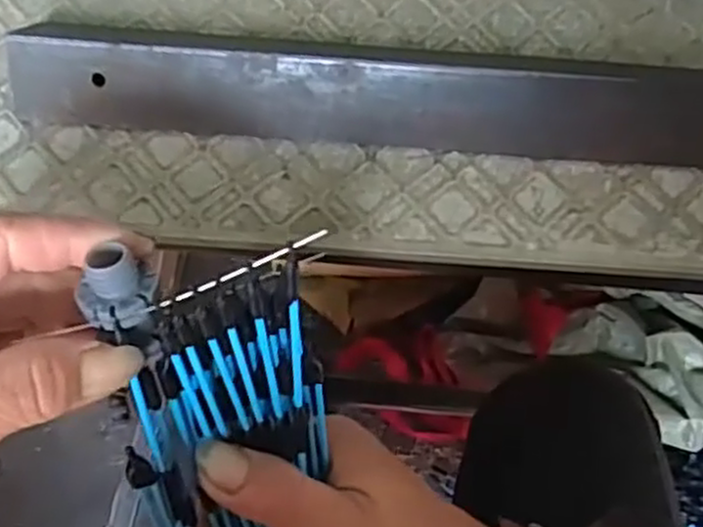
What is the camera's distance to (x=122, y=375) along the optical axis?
234 millimetres

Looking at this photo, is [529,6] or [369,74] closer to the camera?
[369,74]

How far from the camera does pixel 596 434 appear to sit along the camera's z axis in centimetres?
54.4

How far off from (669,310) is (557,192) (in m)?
0.641

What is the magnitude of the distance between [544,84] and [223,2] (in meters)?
0.151

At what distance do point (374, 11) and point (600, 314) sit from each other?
0.686 m

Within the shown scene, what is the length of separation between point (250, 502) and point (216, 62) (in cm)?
17.1

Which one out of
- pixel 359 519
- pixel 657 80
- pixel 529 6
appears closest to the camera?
pixel 359 519

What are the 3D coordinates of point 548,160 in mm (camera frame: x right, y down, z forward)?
(84, -44, 319)

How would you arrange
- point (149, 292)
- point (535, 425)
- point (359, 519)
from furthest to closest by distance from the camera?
point (535, 425) → point (359, 519) → point (149, 292)

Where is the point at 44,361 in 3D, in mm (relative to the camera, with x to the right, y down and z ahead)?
(-85, 27, 218)

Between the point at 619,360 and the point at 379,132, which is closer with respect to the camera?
the point at 379,132

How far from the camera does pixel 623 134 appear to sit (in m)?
0.311

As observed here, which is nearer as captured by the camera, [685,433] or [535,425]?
[535,425]

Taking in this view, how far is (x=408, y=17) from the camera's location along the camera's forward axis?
0.344 m

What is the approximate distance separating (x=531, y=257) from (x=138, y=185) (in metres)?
0.165

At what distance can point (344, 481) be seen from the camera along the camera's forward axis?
280 mm

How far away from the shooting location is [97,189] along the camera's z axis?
1.063 ft

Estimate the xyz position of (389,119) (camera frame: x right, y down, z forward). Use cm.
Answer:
(1.6, -6.0, 31.8)

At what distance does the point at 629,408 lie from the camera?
537 millimetres

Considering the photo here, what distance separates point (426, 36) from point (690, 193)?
0.438ft

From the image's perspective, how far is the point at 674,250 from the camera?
30.5cm

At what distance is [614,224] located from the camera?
31.0 cm
